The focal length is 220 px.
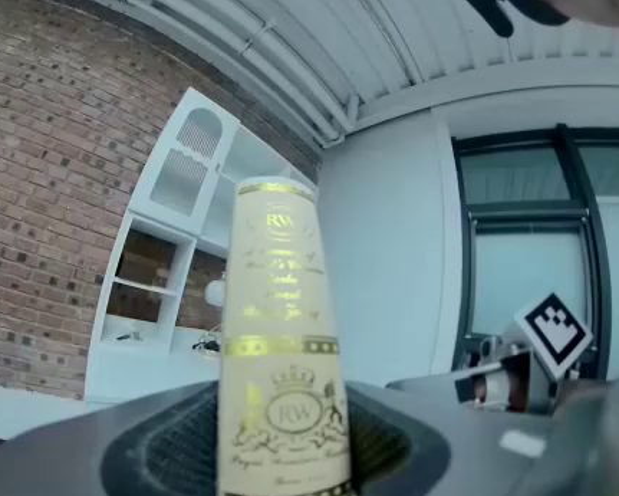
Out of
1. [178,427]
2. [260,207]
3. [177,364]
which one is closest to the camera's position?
[178,427]

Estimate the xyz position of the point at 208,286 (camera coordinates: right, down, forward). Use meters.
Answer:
(-0.460, 0.175, 0.913)

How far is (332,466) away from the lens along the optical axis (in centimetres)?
6.3

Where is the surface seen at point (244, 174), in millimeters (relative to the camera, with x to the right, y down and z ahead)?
(-401, -479, 1326)

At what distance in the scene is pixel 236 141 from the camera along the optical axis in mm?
1126

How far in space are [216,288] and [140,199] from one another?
49.9 centimetres

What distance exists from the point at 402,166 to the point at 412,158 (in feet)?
0.30

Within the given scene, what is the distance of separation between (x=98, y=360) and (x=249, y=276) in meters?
0.72

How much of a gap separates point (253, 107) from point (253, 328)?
6.113 ft

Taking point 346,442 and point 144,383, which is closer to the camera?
point 346,442

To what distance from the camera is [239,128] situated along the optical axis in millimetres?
1047

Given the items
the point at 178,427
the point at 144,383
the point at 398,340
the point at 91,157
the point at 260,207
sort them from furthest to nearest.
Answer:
the point at 398,340, the point at 91,157, the point at 144,383, the point at 260,207, the point at 178,427

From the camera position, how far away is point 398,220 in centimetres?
146.1

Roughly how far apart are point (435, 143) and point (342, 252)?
108.3cm

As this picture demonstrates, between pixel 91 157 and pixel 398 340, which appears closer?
pixel 91 157

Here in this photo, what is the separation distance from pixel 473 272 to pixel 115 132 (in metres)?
2.25

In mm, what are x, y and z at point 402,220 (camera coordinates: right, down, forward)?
(626, -188, 1443)

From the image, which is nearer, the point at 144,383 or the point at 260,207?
the point at 260,207

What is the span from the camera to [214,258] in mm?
1199

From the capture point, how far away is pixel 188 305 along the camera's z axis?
104.6 cm

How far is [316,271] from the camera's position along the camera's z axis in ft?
0.35

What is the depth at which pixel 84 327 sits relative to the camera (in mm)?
615

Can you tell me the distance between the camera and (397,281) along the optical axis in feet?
4.33
